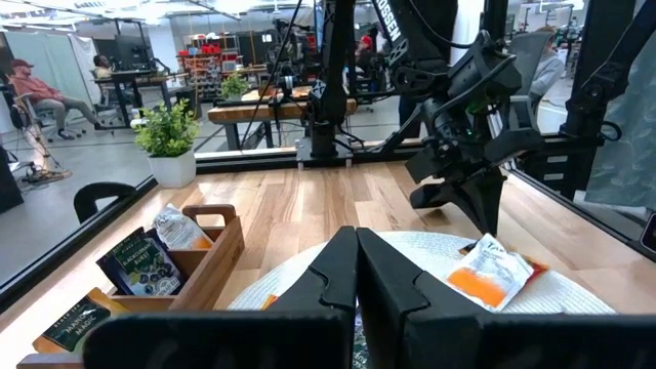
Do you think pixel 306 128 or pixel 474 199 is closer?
pixel 474 199

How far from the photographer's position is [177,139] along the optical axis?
0.666 metres

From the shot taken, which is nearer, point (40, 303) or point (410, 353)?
point (410, 353)

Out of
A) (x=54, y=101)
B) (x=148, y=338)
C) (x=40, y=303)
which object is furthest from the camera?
(x=54, y=101)

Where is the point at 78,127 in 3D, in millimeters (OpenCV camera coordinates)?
(-3417, -813, 4447)

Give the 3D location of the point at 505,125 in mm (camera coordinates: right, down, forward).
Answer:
(200, -71, 376)

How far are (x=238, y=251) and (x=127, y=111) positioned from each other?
4.736 m

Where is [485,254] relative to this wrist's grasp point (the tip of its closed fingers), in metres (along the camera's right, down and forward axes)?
(0.166, 0.057, 0.266)

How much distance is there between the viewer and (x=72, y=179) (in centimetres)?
334.7

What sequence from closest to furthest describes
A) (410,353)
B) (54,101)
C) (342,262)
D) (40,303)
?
(410,353)
(342,262)
(40,303)
(54,101)

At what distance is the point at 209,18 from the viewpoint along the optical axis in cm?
408.2

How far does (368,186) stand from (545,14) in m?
3.504

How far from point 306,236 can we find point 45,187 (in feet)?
12.726

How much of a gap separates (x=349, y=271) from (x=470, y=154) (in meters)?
0.374

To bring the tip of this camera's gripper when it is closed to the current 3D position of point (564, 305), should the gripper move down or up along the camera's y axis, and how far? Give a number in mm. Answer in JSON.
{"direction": "down", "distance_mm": 94}

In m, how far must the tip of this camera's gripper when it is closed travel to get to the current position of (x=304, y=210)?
0.456

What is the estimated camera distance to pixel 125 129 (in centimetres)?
476.2

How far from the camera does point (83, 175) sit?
319.5cm

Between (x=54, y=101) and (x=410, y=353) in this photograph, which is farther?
(x=54, y=101)

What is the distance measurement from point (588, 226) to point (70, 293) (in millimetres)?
685

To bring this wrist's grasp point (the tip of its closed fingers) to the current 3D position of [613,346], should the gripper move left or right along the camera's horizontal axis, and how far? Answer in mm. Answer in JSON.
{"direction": "right", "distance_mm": 21}

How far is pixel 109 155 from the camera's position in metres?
3.776

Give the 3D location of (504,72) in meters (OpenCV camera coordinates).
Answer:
(0.199, -0.132, 0.377)

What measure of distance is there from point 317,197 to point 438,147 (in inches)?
9.93

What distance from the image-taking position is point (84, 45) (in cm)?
401.8

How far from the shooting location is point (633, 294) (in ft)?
1.081

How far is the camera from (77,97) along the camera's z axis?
13.155 ft
